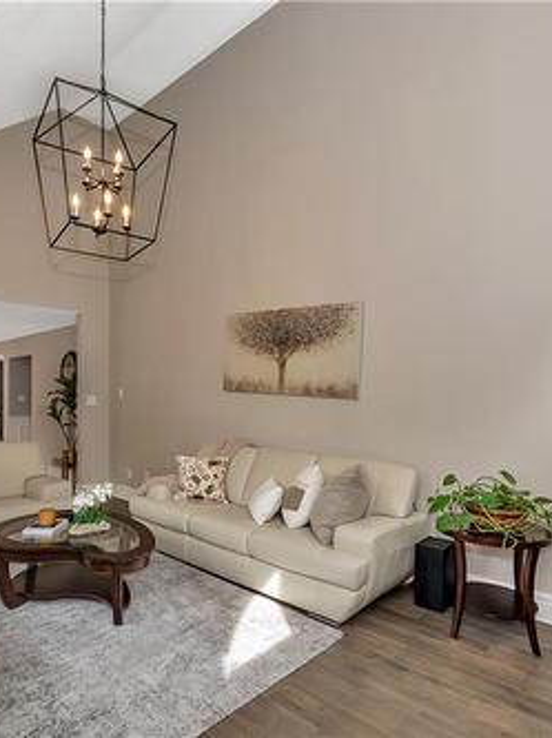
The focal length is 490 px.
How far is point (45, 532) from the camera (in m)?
3.090
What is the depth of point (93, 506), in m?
3.242
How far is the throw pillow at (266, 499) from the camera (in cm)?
356.2
